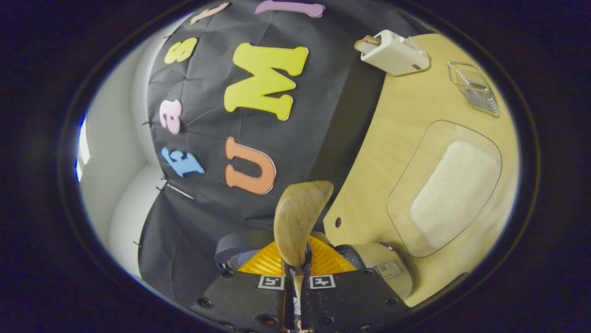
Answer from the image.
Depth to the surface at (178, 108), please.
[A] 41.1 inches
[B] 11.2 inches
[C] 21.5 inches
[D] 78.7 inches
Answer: C
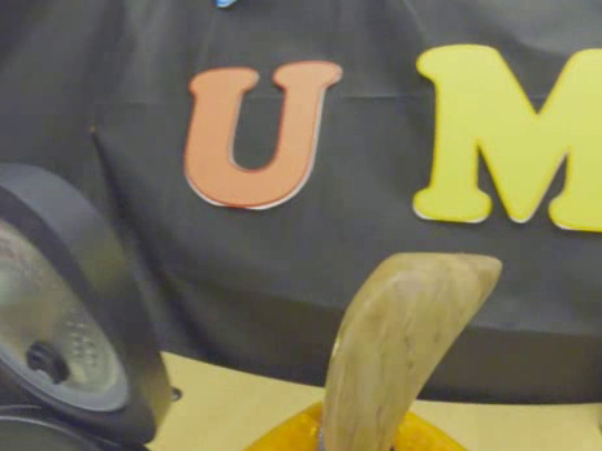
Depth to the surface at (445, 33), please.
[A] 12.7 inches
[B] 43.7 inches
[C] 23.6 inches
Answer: C
